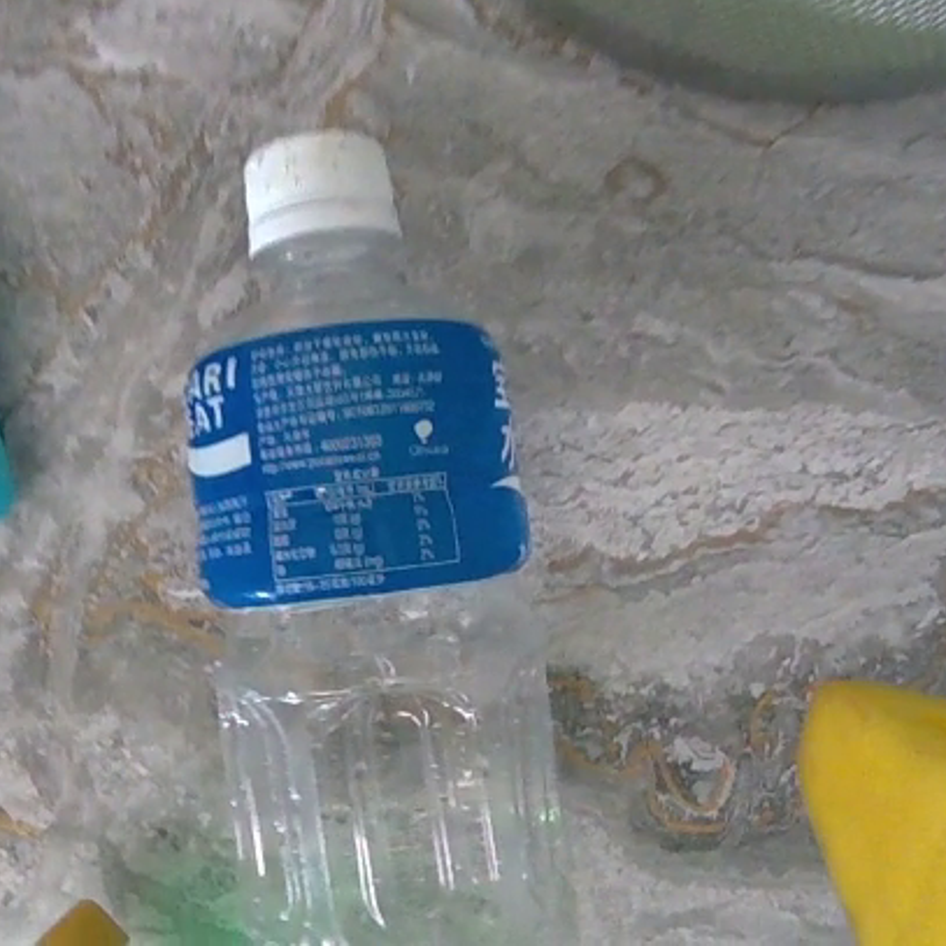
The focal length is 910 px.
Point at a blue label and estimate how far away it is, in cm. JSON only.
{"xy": [352, 447], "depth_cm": 15.6}
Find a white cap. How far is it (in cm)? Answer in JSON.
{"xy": [310, 180], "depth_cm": 18.5}
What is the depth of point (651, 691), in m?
0.201
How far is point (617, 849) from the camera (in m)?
0.197
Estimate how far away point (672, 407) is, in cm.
20.9
